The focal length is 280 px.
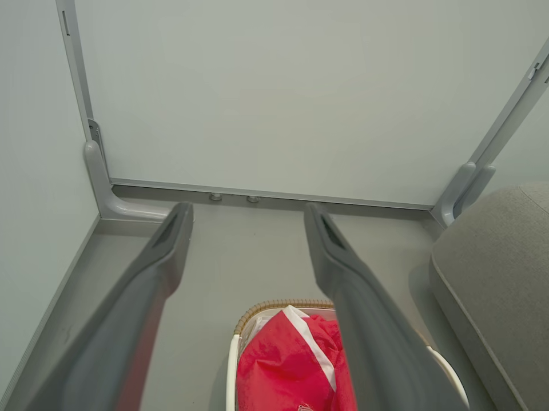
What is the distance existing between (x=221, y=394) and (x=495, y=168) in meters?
0.89

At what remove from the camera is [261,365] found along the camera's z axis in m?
0.38

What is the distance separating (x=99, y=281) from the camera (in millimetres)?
546

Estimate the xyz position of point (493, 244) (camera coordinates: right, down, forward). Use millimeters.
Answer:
(377, 67, 515)

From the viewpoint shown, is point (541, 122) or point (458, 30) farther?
point (541, 122)

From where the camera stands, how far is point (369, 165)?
759 mm

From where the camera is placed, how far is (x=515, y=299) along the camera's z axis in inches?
18.30

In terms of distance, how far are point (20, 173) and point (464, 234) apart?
0.75m

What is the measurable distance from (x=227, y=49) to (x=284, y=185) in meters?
0.37

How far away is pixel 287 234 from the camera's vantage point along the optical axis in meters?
0.77

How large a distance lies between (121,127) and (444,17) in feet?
2.31

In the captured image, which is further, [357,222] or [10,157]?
[357,222]

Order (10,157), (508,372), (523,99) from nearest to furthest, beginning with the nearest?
(10,157), (508,372), (523,99)

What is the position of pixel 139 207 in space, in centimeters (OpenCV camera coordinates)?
(-30.3, 0.4, 59.7)

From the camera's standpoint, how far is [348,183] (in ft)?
2.59

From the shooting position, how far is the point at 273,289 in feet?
2.07

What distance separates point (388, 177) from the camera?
2.613 feet

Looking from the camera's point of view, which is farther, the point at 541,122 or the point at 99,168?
the point at 541,122

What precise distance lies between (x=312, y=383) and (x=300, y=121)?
1.677 feet

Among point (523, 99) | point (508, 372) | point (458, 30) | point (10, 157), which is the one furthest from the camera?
point (523, 99)

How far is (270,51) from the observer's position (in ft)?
1.77

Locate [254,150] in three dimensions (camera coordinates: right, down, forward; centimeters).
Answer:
(-4.7, -13.5, 68.0)

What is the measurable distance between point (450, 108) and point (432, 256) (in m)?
0.35
